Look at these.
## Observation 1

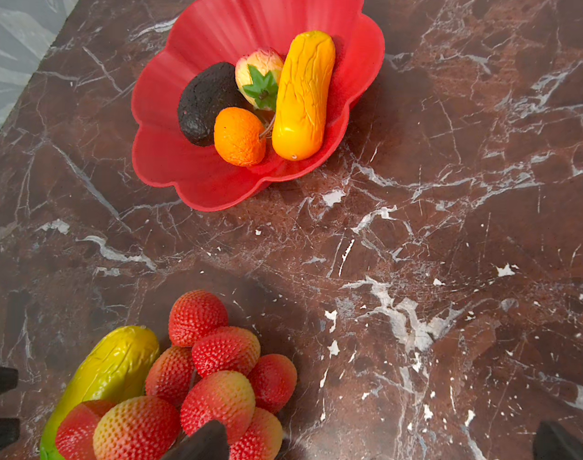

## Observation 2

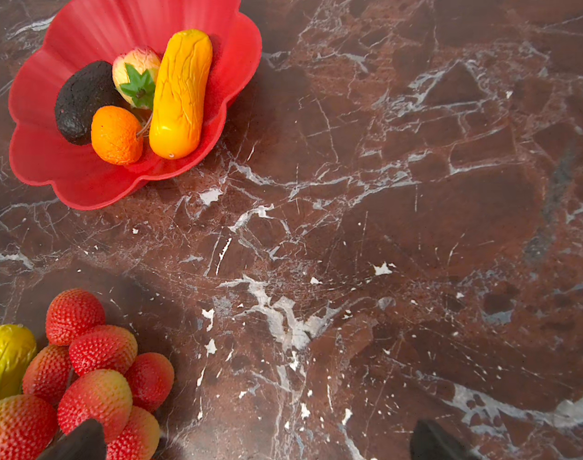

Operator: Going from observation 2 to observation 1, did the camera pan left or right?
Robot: left
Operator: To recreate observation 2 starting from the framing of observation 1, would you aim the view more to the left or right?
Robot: right
